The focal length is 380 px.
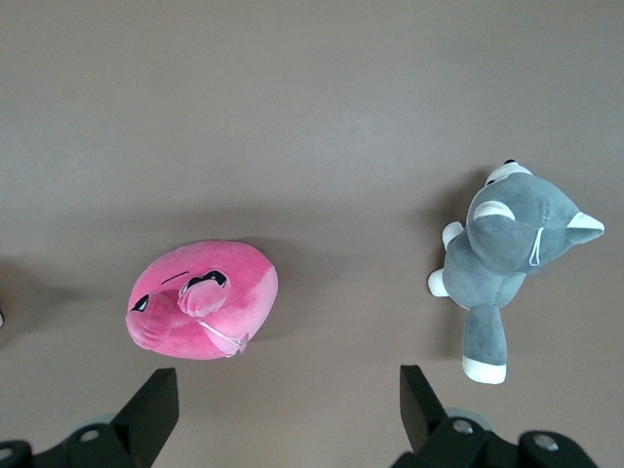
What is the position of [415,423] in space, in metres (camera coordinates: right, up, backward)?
(0.035, -0.064, -0.128)

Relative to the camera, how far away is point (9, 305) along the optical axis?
0.56 metres

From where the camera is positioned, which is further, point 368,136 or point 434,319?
point 434,319

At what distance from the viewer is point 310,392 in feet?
1.93

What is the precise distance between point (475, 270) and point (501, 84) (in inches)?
10.30

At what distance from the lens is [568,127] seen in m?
0.52

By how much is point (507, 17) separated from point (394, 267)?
1.221 ft

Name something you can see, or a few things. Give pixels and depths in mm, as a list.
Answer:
- pink toy (206,301): 365 mm
- grey plush (507,264): 427 mm

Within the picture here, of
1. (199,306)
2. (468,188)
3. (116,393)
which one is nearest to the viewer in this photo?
(199,306)

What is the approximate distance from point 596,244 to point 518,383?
0.798 feet

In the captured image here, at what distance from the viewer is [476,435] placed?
0.329 feet

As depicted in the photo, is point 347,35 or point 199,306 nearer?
point 199,306

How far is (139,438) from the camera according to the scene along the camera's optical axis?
0.387 ft

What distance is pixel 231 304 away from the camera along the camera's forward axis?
0.42 meters

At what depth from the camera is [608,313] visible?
1.872 ft

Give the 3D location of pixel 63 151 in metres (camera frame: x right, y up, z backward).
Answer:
(-0.349, 0.117, -0.521)

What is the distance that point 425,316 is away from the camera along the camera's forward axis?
568 mm

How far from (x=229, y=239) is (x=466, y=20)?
0.44 meters
